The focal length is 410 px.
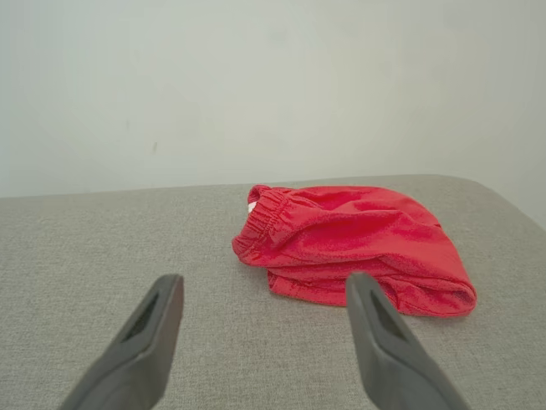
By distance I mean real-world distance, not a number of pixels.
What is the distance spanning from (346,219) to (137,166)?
16.90 inches

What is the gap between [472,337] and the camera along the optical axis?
0.261 meters

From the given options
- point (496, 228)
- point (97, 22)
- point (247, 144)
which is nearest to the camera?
point (496, 228)

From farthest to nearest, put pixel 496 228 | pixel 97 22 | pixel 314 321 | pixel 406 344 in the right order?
pixel 97 22, pixel 496 228, pixel 314 321, pixel 406 344

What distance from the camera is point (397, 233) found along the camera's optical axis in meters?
0.305

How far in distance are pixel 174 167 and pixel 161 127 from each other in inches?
2.43

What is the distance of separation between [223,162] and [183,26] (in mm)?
188

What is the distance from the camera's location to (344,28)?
0.555m

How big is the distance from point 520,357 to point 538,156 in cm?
51.5

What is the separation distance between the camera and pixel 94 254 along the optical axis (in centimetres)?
33.6

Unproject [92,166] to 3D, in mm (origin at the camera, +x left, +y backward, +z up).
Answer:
(268, -615, 57)

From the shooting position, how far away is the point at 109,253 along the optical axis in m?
0.336

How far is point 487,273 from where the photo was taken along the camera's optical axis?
323 millimetres

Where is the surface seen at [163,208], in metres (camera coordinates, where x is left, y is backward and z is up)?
(0.111, -0.416, -0.004)

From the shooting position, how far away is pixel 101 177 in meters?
0.624

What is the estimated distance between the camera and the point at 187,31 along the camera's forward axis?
545 millimetres

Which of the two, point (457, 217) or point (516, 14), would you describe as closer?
point (457, 217)

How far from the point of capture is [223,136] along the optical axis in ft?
1.998

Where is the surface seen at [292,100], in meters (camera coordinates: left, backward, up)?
(-0.027, -0.592, 0.146)

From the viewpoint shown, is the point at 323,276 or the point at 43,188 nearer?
the point at 323,276

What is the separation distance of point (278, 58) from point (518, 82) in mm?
350

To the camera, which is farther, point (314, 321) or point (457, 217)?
point (457, 217)

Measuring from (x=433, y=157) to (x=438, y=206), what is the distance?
0.787ft
